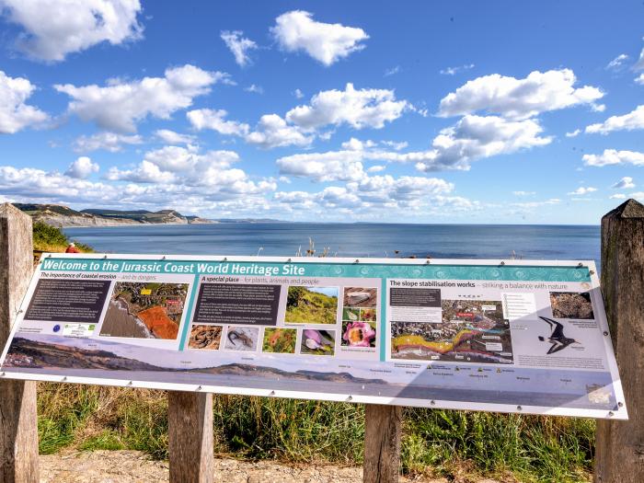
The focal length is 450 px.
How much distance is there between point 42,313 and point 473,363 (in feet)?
8.42

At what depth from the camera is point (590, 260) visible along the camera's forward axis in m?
2.36

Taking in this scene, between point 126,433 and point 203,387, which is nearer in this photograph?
point 203,387

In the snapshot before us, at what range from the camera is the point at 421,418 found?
4.04 m

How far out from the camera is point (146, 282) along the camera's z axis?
2717 millimetres

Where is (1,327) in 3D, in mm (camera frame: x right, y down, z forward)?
(-2039, 544, 2852)

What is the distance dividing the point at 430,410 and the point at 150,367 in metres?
2.66

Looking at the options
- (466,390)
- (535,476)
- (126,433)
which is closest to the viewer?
(466,390)

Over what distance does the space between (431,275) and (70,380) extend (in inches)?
83.9

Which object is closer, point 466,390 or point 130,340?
point 466,390

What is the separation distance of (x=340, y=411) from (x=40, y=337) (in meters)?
2.38

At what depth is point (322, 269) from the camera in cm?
256

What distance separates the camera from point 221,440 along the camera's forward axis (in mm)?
3887

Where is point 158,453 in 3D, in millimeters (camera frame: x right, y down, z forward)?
(-1377, 1784, 3779)

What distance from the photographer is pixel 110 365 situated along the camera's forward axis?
2.54m

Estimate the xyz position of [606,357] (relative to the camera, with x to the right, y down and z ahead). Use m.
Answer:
(1.39, 0.56, 2.18)

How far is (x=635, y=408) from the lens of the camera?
2215mm

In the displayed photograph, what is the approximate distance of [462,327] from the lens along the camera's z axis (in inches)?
90.7

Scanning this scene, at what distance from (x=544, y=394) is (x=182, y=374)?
6.00 ft

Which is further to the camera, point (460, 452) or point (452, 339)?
point (460, 452)

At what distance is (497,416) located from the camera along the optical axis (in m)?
3.78

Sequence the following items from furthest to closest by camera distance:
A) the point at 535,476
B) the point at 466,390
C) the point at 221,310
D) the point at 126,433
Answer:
the point at 126,433 → the point at 535,476 → the point at 221,310 → the point at 466,390

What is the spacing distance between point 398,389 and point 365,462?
1.62 feet
